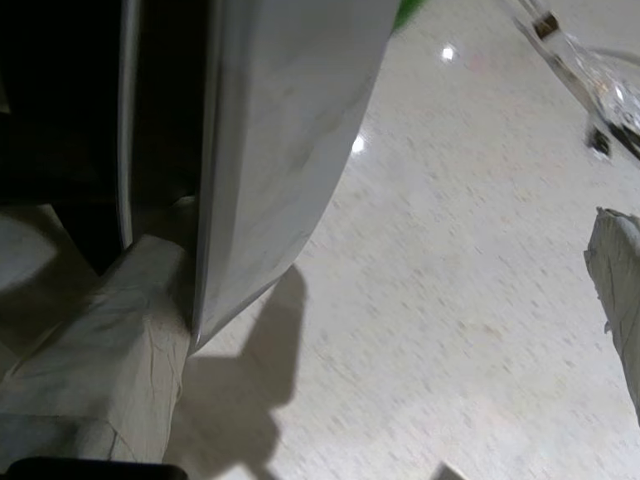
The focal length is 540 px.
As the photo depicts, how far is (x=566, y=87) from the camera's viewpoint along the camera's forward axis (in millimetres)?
395

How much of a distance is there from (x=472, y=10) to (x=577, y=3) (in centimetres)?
10.5

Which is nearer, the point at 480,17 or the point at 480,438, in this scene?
the point at 480,438

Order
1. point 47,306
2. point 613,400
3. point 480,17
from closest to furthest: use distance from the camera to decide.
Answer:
point 47,306
point 613,400
point 480,17

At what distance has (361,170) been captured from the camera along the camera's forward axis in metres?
0.31

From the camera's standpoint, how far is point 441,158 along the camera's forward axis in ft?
1.09

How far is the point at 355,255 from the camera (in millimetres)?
289

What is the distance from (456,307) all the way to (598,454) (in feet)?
0.39

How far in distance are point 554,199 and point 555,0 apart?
18.4cm

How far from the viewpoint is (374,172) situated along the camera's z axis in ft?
1.03

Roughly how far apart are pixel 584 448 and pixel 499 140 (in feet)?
0.66

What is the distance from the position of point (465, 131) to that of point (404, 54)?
67mm

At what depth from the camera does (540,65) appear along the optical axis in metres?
0.39

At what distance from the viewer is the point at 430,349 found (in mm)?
282

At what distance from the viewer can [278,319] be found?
264mm

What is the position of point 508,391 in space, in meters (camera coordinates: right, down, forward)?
(0.105, 0.085, 0.288)

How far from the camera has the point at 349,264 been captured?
286 millimetres

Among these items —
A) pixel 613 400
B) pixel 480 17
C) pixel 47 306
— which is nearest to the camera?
pixel 47 306

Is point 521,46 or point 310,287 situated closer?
point 310,287

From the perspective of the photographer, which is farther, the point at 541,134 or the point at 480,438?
the point at 541,134

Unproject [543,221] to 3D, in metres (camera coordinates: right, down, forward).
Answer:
(0.148, -0.012, 0.341)

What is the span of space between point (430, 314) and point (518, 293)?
0.06m

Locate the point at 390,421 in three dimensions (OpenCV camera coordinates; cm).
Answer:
(3.5, 9.0, 26.0)
